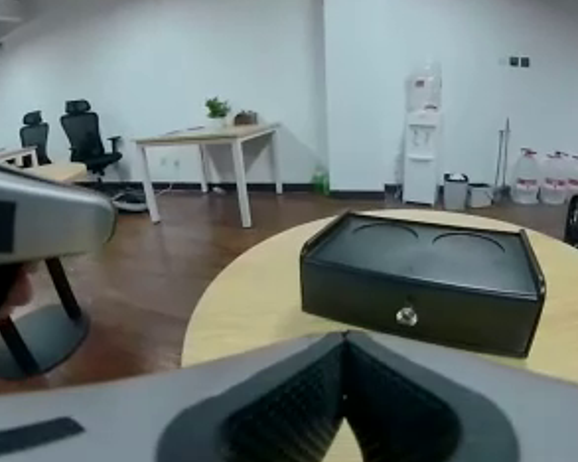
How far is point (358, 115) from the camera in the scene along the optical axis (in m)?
2.452

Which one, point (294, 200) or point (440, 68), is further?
point (294, 200)

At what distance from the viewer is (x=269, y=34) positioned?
2.524 meters

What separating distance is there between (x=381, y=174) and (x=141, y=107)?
2.861 meters

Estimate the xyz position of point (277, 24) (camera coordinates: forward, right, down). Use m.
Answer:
(2.461, -0.172, -1.938)

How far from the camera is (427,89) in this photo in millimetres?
2121

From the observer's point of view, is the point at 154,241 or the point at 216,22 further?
the point at 216,22

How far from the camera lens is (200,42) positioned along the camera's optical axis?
274.3cm

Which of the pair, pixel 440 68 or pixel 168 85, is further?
pixel 168 85

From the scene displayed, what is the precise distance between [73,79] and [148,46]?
143.7 centimetres

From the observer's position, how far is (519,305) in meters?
0.211

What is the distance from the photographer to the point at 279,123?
2.876m

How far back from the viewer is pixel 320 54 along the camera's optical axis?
2478 mm

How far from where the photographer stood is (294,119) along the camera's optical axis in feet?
9.244

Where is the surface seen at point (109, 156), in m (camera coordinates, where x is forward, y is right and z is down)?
(3.505, -2.276, -0.863)

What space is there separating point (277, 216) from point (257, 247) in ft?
6.864

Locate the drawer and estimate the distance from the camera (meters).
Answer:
(456, 318), 0.243 meters

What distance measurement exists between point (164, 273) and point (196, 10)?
261.7 cm
